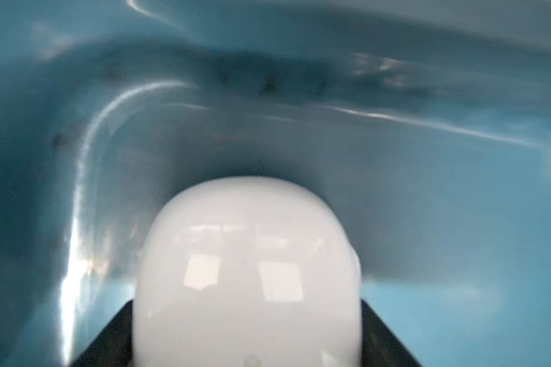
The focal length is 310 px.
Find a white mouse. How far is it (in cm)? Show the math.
Pixel: (248, 314)
Endpoints: (135, 298), (359, 298)
Size in pixels = 359 - 135 = 224 px
Actual size ≈ 5.6 cm
Depth = focal length × actual size / size in pixels = 310 × 5.6 / 224 = 7.8 cm
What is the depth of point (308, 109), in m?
0.095
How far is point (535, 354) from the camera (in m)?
0.115
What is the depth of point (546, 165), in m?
0.100
